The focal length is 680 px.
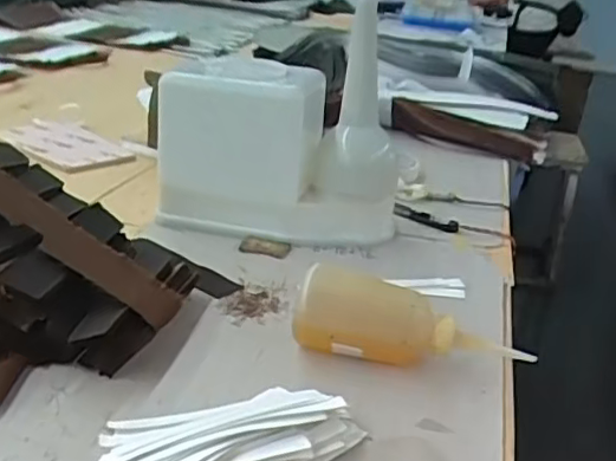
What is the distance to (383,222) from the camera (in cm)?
73.9

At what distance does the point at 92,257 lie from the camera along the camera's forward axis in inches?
21.08

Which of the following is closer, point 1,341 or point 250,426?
point 250,426

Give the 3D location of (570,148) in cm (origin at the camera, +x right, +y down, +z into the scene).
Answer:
(92.7, -29.0, 243.8)

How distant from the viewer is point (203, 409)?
445 mm

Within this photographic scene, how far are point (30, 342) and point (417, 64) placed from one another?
0.92 m

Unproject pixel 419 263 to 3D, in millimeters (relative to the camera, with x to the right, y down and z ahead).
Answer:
(116, 34, 712)

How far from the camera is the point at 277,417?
41.2 centimetres

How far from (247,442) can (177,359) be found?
0.13m

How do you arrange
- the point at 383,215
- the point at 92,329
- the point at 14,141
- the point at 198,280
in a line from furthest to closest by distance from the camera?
the point at 14,141 > the point at 383,215 > the point at 198,280 > the point at 92,329

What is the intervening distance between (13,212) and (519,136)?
33.33 inches

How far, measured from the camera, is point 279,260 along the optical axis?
665 mm

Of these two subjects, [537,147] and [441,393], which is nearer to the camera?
[441,393]

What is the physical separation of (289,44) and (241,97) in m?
0.73

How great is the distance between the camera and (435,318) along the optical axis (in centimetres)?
51.2

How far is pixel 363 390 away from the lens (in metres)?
0.49

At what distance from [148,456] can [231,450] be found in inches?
1.84

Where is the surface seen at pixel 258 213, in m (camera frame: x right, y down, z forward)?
(-0.051, -0.018, 0.706)

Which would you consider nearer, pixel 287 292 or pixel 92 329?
pixel 92 329

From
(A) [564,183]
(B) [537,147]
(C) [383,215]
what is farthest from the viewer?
(A) [564,183]

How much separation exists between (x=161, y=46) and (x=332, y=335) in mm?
1184

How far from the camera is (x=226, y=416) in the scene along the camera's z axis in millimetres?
424

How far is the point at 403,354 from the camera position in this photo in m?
0.51
